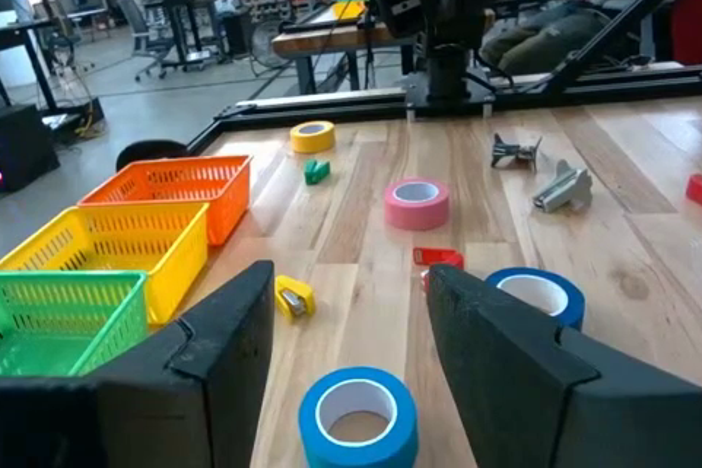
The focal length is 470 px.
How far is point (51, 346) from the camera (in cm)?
36.4
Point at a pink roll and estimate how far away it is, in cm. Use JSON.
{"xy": [415, 197], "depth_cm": 46.4}
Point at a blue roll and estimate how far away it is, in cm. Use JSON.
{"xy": [353, 390], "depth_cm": 26.3}
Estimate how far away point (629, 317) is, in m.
0.307
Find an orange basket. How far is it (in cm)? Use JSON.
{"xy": [207, 178], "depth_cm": 53.6}
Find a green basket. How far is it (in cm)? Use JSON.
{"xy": [32, 322], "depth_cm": 37.0}
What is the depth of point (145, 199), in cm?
54.5
